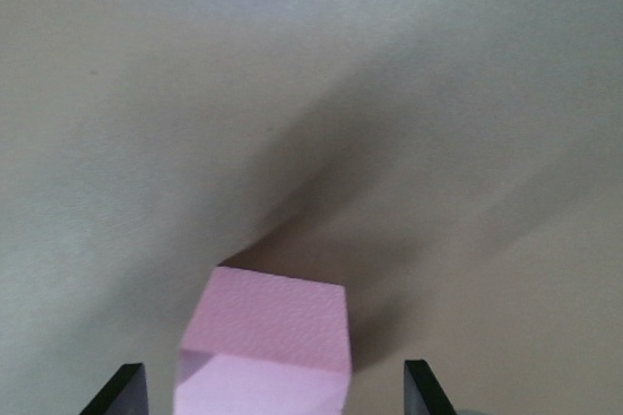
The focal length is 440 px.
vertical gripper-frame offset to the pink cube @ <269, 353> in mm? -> up by 10
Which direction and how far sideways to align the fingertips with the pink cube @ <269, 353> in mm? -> left by 2
